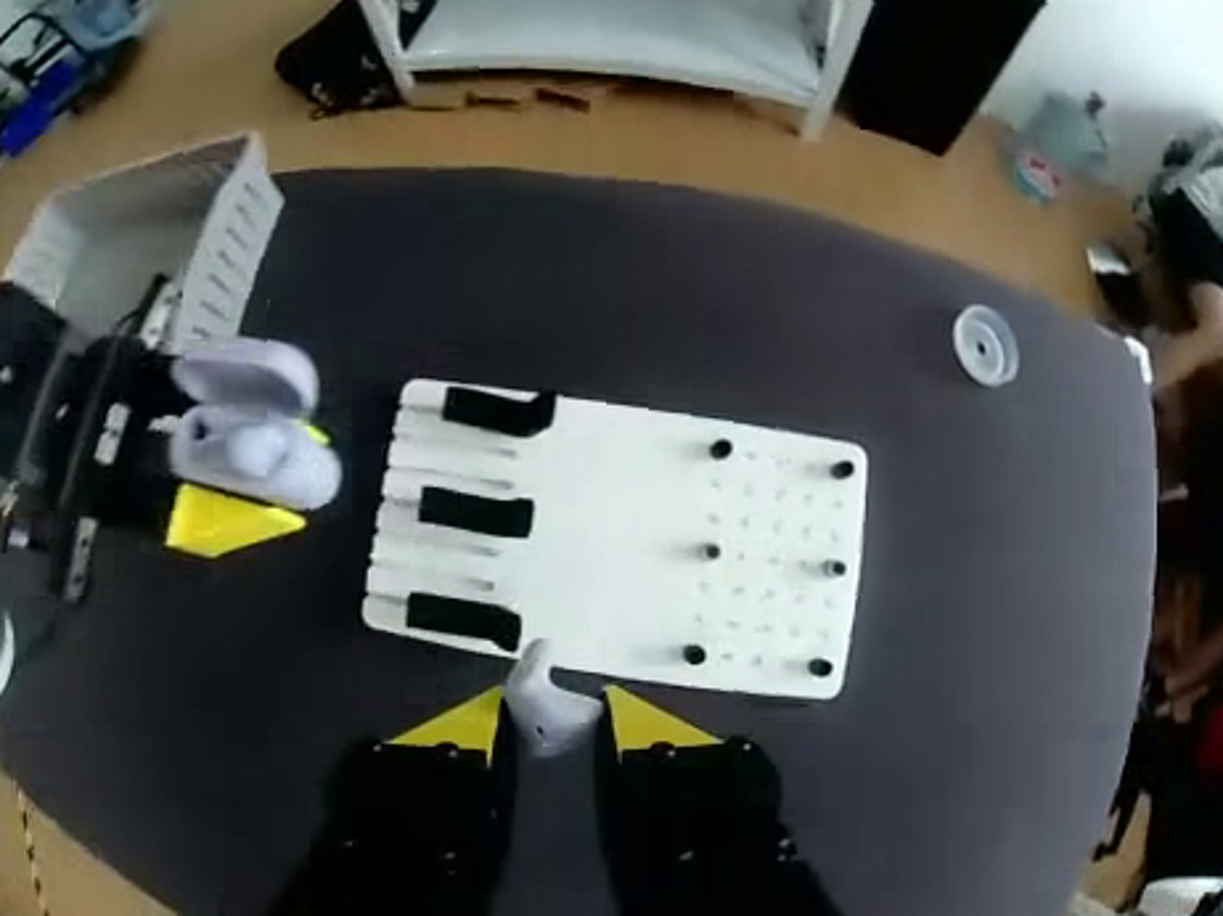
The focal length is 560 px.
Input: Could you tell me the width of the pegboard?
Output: 158 millimetres.
